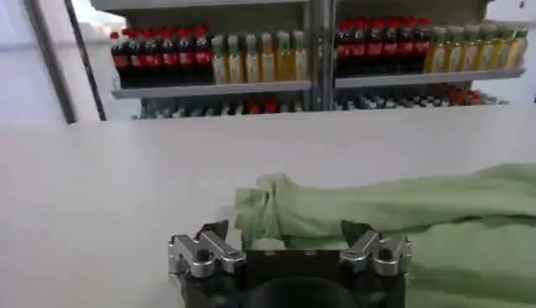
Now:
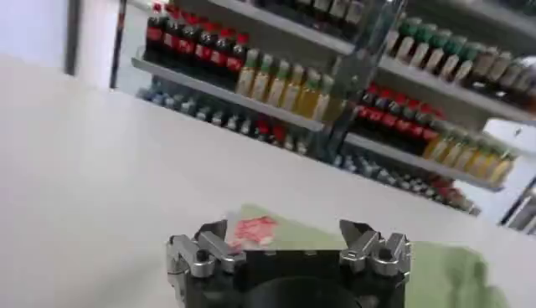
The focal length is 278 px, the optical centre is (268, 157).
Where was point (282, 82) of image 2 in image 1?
[255, 56]
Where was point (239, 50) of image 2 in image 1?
[203, 43]
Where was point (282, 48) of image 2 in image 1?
[246, 24]
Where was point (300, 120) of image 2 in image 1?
[287, 85]
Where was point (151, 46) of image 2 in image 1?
[123, 73]
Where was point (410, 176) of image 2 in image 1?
[420, 96]
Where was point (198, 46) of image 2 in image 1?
[165, 55]
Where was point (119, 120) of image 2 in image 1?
[89, 145]
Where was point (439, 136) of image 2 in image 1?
[433, 43]
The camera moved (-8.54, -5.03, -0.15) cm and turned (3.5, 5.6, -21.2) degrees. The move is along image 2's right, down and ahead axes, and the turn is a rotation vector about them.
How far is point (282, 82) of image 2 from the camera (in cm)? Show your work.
Match in image 1: (255, 56)
Lens distortion: small
Without the rotation = (255, 56) rotated by (-3.5, -5.6, 21.2) degrees = (263, 71)
Disparity in x = 263 - 282 = -19 px
Pixels from centre = 263 - 268 = -5 px
Depth = (focal length · move right - pixels from centre · move ahead) / disparity = (278 · (-8.54) - (-5) · (-0.15)) / (-19) = (-2374.12 - 0.75) / (-19) = -2374.87 / (-19) = 125.0 cm
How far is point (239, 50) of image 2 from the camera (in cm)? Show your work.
Match in image 1: (203, 43)
Lens distortion: small
Without the rotation = (203, 43) rotated by (-3.5, -5.6, 21.2) degrees = (219, 40)
Disparity in x = 219 - 239 = -20 px
Pixels from centre = 219 - 268 = -49 px
Depth = (focal length · move right - pixels from centre · move ahead) / disparity = (278 · (-8.54) - (-49) · (-0.15)) / (-20) = (-2374.12 - 7.35) / (-20) = -2381.47 / (-20) = 119.1 cm
